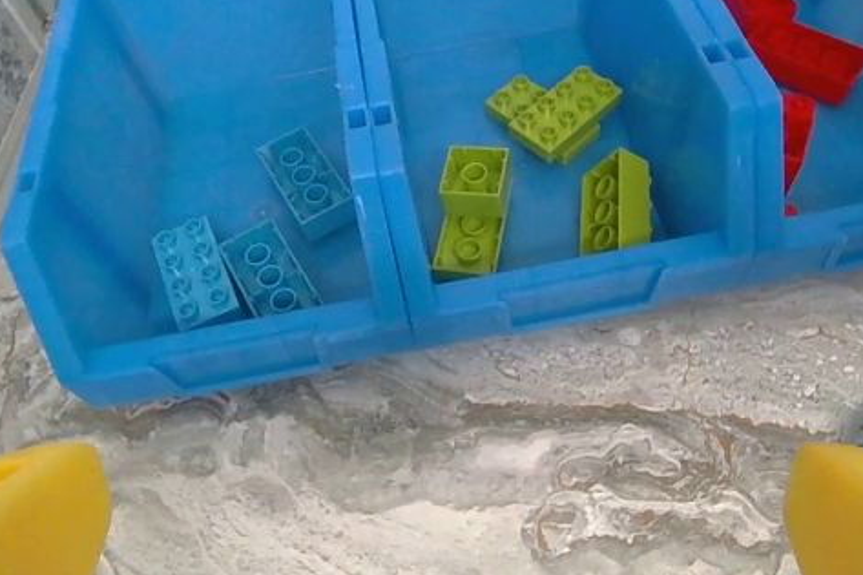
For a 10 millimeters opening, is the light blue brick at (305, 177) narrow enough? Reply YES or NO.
NO

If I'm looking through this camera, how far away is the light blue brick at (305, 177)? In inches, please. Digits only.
16.1

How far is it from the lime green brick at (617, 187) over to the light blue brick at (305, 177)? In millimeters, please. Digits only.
173

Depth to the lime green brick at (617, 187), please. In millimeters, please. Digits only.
369

